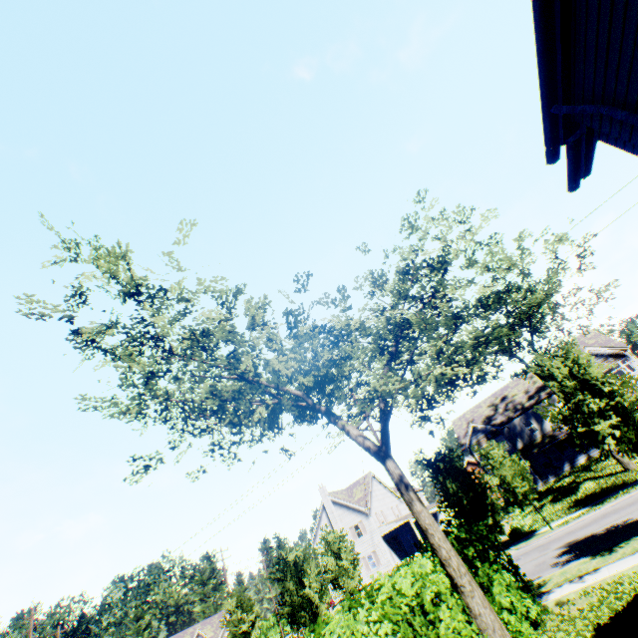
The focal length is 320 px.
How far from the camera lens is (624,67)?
4215 mm

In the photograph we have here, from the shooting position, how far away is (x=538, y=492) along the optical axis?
3183 centimetres

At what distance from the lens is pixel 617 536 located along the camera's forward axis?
13.9m

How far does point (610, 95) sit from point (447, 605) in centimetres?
1049

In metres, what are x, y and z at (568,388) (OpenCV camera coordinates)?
(10.24, 2.84, 13.08)

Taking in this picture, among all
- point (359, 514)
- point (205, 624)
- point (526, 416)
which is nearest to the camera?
point (526, 416)

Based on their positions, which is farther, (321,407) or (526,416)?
(526,416)

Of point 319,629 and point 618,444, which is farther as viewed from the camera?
point 618,444

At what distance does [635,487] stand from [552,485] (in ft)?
46.0

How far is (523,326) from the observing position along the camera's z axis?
2786 cm

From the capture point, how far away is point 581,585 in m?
11.0

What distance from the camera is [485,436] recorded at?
38562mm

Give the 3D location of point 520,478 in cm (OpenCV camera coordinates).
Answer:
(1441, 1135, 2277)

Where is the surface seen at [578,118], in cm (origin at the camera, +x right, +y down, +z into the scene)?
(446, -345, 548)

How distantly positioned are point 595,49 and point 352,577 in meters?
34.5

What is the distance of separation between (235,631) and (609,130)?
46028mm

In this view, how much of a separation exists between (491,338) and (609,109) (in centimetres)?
619

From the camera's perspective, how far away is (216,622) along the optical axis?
57594 mm

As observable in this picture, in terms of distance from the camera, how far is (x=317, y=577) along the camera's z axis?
19.4m

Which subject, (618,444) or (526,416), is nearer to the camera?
(618,444)

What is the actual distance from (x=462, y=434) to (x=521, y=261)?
125ft

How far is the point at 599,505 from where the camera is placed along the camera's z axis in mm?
20188

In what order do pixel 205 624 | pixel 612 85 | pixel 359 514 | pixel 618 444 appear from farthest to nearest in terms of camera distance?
1. pixel 205 624
2. pixel 359 514
3. pixel 618 444
4. pixel 612 85
